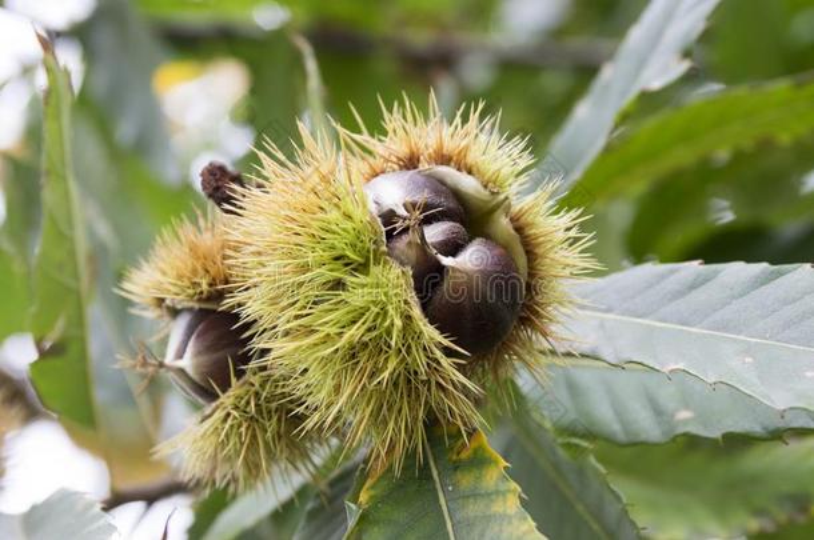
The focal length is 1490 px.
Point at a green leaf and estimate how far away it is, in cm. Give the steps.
Pixel: (60, 267)
Endpoints: (42, 38), (68, 419)
Span in the image = √((68 − 42)² + (419 − 38)²) = 382 px
Actual span ≈ 11.4 cm
Depth = focal length × actual span / span in the image = 1490 × 11.4 / 382 = 44.5 cm
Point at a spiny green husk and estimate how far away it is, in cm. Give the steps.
Pixel: (244, 436)
Endpoints: (159, 455), (298, 415)
Span in the image = √((298 − 159)² + (455 − 415)²) = 145 px
Actual span ≈ 3.4 cm
Depth = focal length × actual span / span in the image = 1490 × 3.4 / 145 = 34.9 cm
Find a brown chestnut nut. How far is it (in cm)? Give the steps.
Pixel: (477, 298)
Endpoints: (465, 350), (493, 242)
Span in the image = √((493 − 465)² + (350 − 242)²) = 112 px
Actual span ≈ 2.5 cm
Depth = focal length × actual span / span in the image = 1490 × 2.5 / 112 = 33.3 cm
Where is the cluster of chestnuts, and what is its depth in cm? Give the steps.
Pixel: (413, 240)
Endpoints: (172, 331), (503, 248)
Span in the image = √((503 − 172)² + (331 − 248)²) = 341 px
Actual span ≈ 7.6 cm
Depth = focal length × actual span / span in the image = 1490 × 7.6 / 341 = 33.2 cm
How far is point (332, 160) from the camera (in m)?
0.340
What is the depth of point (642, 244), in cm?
58.7
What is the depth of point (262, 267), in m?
0.335
